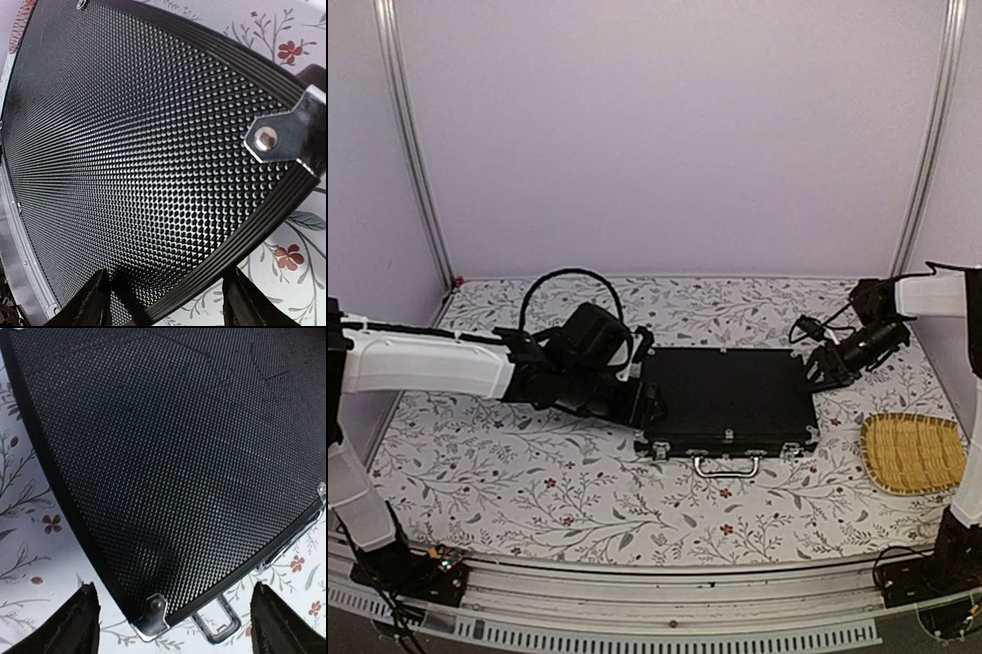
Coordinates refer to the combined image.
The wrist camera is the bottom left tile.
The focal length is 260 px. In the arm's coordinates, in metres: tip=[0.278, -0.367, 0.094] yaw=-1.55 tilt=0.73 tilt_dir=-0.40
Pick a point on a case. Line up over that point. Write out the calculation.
Case: pixel (184, 438)
Where the gripper would land: (155, 582)
Offset right in the image ≈ 0.016 m
Offset up in the image ≈ 0.074 m
Image right, in the arm's axes = (cos(yaw), sin(yaw)) = (cos(-1.55), sin(-1.55)) = (0.021, -1.000)
Image up, in the arm's axes = (-sin(yaw), cos(yaw)) = (1.000, 0.021)
Move = offset right × image right + offset up × image up = 0.016 × (0.021, -1.000) + 0.074 × (1.000, 0.021) = (0.074, -0.014) m
Target = tip + move = (0.278, -0.367) + (0.074, -0.014) = (0.352, -0.381) m
Length of the move = √(0.074² + (-0.014)²) = 0.075 m
Lined up before the move (within 0.02 m)? 0.075 ≥ 0.02, so no
